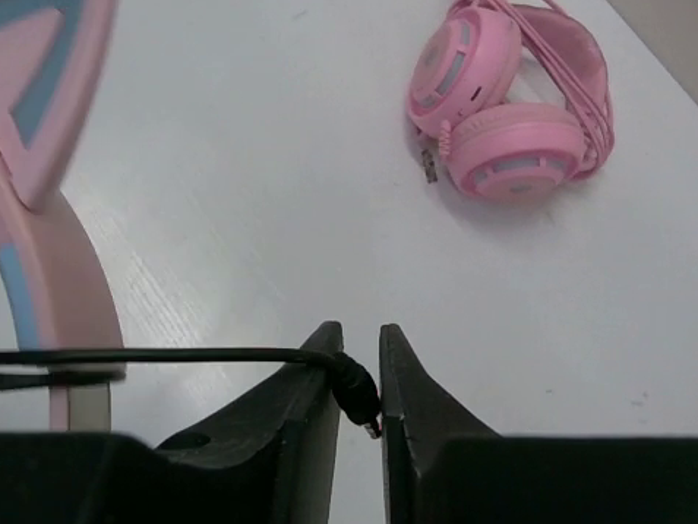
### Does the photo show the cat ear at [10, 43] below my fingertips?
No.

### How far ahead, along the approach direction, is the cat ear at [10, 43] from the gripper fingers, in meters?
Close to 0.022m.

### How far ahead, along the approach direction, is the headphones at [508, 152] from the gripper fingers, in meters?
Close to 0.236m.

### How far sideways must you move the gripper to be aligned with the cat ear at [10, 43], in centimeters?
Just about 6.7cm to the left.

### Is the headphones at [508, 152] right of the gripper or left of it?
Right, that's it.

